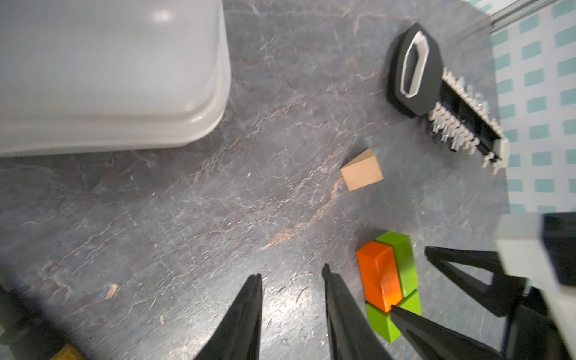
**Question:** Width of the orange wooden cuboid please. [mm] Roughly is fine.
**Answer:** 40 mm

